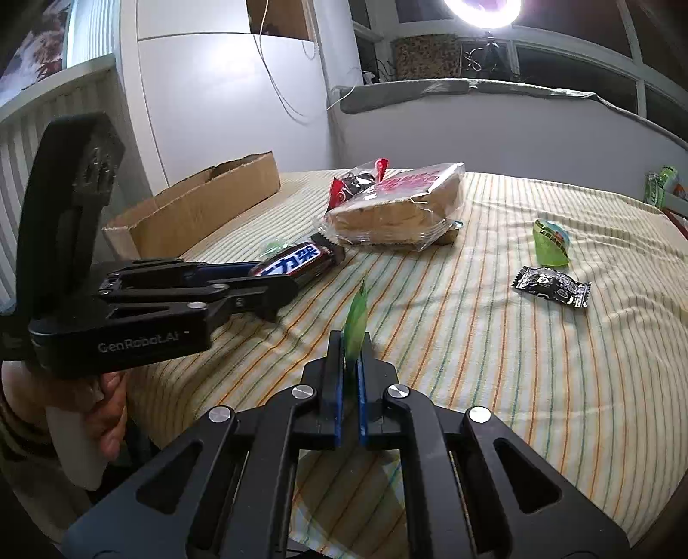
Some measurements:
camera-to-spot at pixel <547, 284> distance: 12 centimetres
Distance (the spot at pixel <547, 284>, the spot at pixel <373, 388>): 12 centimetres
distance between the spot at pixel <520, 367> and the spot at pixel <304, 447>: 10 centimetres
